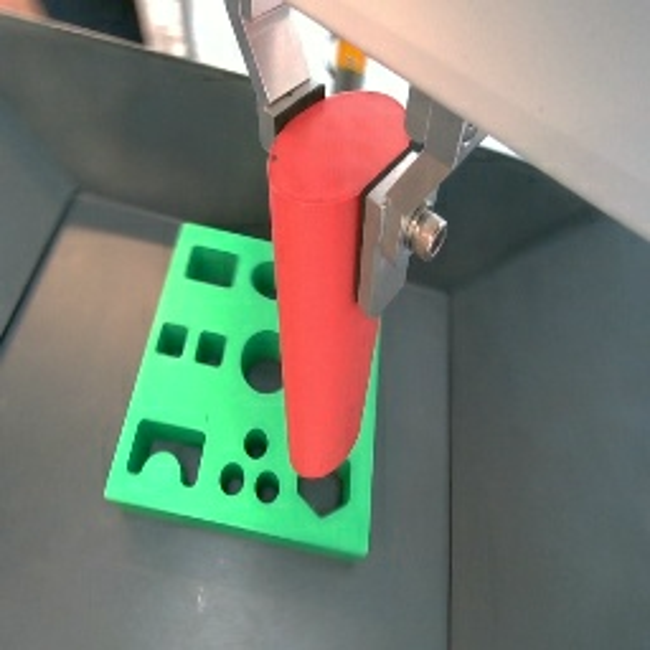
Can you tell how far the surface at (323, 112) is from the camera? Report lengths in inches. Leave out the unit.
5.5
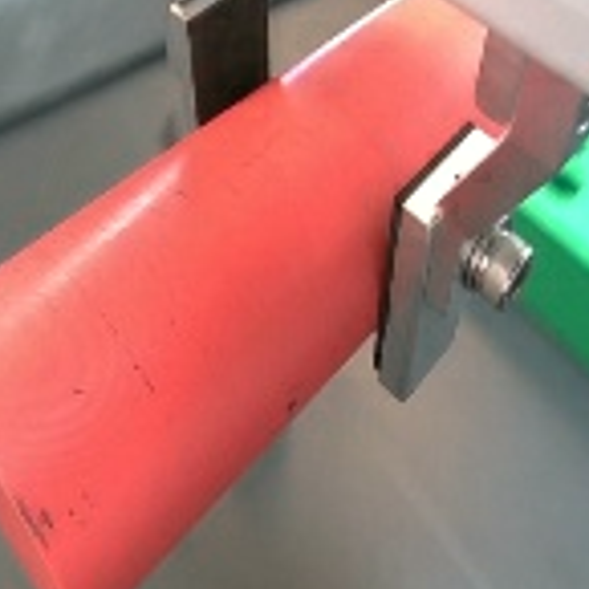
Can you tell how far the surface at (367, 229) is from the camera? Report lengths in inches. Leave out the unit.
5.2
